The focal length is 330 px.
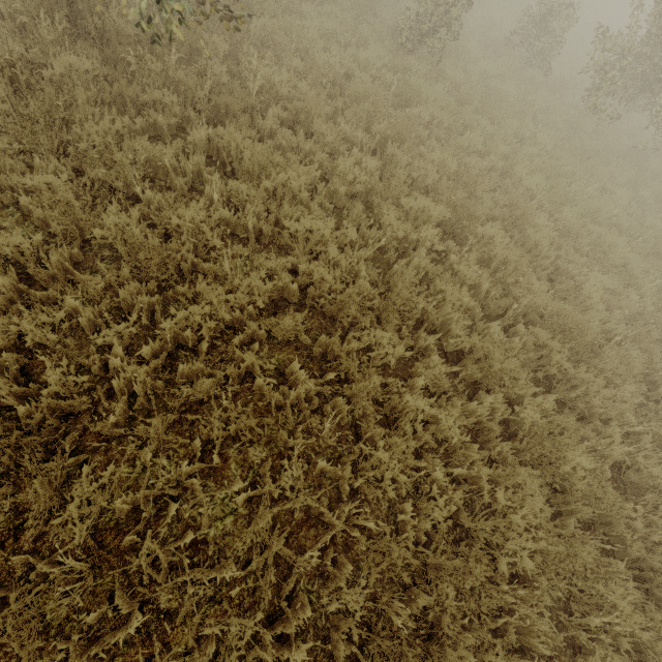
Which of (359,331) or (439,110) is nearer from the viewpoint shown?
(359,331)

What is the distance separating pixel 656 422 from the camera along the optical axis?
15.1 feet

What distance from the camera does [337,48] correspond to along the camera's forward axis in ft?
25.1

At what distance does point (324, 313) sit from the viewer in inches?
168

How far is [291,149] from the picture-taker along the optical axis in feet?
18.3

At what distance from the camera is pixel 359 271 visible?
14.9ft

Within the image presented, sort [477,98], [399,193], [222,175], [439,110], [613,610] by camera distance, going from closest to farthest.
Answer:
[613,610] < [222,175] < [399,193] < [439,110] < [477,98]

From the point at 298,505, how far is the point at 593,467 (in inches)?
141

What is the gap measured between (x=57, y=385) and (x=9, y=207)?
238 cm

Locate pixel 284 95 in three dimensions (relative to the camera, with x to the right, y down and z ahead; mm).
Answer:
(-798, -4080, 5738)

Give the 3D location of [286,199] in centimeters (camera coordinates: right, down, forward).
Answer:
(-60, -175, 440)

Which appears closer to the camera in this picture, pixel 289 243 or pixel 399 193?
pixel 289 243

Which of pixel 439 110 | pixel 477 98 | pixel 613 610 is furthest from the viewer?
pixel 477 98

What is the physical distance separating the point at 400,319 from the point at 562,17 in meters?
14.0

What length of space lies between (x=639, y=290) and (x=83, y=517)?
31.2ft

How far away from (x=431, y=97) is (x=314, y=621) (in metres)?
9.60

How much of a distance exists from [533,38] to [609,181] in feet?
21.4

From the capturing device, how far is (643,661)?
3367 mm

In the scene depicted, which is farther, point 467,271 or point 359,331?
point 467,271

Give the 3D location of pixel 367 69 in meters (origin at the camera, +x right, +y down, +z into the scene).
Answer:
(0.83, -5.92, 7.51)

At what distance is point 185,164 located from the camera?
4391 mm

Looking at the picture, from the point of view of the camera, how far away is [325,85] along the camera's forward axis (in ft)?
21.2

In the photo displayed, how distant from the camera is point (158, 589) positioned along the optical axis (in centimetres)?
246
